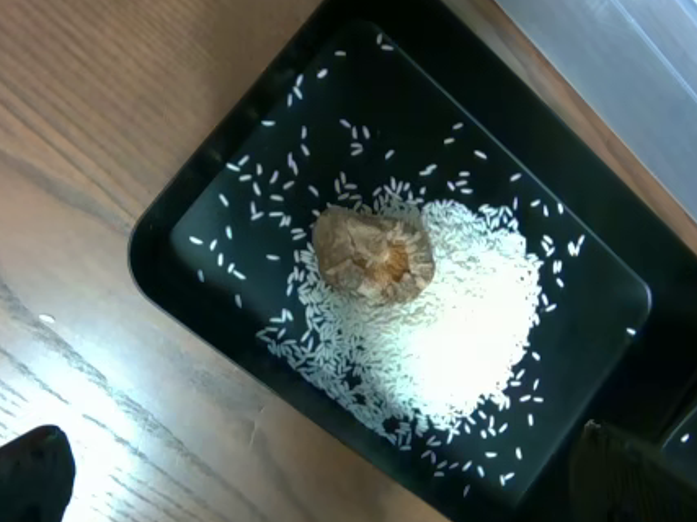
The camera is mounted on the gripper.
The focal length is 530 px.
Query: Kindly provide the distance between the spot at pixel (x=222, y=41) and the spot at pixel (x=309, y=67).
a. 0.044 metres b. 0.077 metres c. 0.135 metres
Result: a. 0.044 metres
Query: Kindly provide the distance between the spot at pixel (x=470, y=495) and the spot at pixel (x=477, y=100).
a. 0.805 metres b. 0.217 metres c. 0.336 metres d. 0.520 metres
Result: b. 0.217 metres
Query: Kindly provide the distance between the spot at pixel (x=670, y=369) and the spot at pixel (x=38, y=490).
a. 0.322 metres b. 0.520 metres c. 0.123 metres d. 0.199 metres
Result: a. 0.322 metres
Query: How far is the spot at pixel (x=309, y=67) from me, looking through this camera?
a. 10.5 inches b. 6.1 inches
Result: a. 10.5 inches
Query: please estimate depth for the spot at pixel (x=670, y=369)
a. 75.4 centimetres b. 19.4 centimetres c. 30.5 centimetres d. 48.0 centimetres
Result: c. 30.5 centimetres
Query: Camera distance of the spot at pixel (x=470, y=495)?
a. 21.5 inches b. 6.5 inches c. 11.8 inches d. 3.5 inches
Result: c. 11.8 inches
